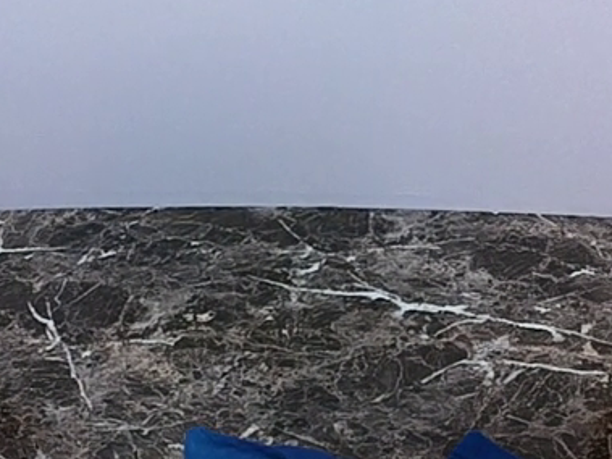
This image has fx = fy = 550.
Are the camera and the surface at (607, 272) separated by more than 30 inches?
No

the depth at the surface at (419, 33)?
46.5 centimetres

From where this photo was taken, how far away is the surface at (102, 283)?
51.9 centimetres

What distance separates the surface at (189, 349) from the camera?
43.9 centimetres

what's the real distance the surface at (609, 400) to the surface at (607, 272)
15.0 centimetres

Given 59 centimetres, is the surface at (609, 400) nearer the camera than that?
Yes

